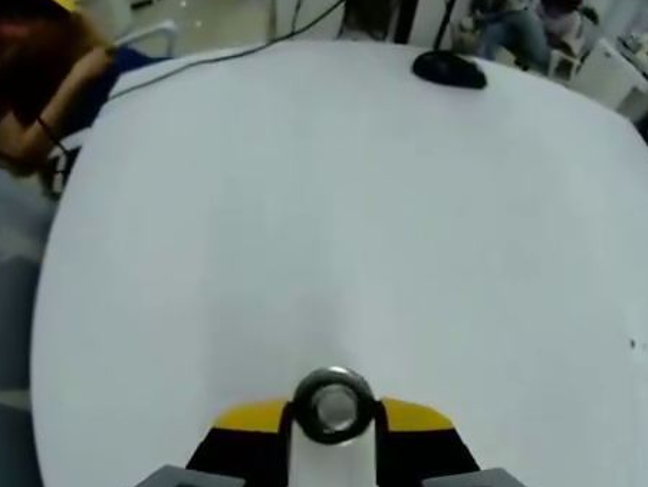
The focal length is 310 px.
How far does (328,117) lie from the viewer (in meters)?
0.286

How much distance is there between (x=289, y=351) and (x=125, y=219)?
178mm

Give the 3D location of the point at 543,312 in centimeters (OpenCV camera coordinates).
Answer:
(18.2, 5.3, 20.0)

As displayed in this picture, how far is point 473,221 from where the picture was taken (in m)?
0.236

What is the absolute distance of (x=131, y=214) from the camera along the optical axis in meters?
0.224

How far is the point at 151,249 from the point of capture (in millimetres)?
210

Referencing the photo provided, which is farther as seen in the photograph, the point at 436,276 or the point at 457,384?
the point at 436,276

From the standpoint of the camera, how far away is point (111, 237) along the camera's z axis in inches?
8.40

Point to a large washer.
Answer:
(334,407)

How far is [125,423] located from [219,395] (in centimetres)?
7.6

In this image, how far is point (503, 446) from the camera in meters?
0.151

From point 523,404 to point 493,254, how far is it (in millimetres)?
122

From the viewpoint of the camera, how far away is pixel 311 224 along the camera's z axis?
0.740ft

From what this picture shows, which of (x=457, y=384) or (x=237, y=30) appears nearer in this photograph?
(x=457, y=384)

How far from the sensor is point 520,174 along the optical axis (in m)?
0.272

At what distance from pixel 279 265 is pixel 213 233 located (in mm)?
57

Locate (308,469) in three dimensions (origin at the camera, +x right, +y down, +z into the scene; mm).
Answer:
(-9, 134, 146)

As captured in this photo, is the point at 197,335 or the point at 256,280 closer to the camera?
the point at 197,335
